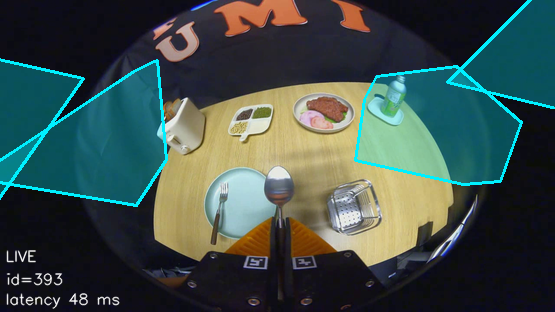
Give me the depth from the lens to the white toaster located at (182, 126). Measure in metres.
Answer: The depth is 0.389 metres.
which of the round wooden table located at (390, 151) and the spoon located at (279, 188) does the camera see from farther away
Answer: The round wooden table, by depth.
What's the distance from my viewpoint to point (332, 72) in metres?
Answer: The depth is 0.538 metres.
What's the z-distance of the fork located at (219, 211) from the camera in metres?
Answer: The fork located at (219, 211) sits about 0.331 metres away.
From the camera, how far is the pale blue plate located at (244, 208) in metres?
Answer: It's roughly 0.340 metres from the lens.
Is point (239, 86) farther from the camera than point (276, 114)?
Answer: yes
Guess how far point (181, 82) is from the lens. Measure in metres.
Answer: Close to 0.559 metres.
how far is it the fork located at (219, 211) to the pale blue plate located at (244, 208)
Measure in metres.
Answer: Somewhere around 0.072 metres.
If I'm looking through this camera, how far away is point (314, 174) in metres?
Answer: That's 0.354 metres.
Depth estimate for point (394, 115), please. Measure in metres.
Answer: Estimated at 0.355 metres.
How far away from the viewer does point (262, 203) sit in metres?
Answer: 0.335 metres from the camera.
